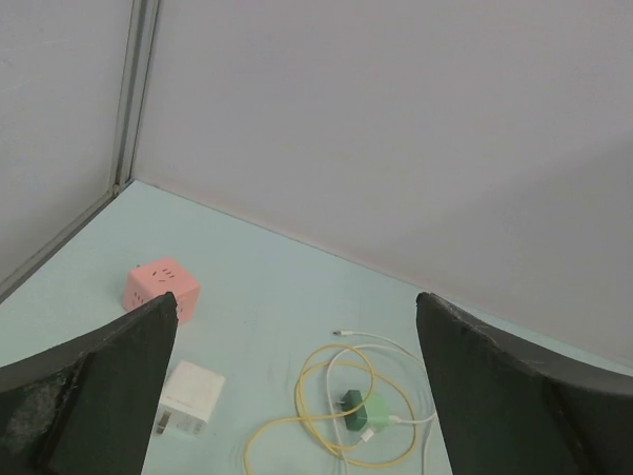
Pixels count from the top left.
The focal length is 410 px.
Report the depth value at the block at x=157, y=278.
Options: 233 mm | 470 mm | 949 mm
470 mm

How far do I need to slide sideways to line up with the block at x=157, y=278?
Options: 161 mm to the left | 161 mm to the right
161 mm to the left

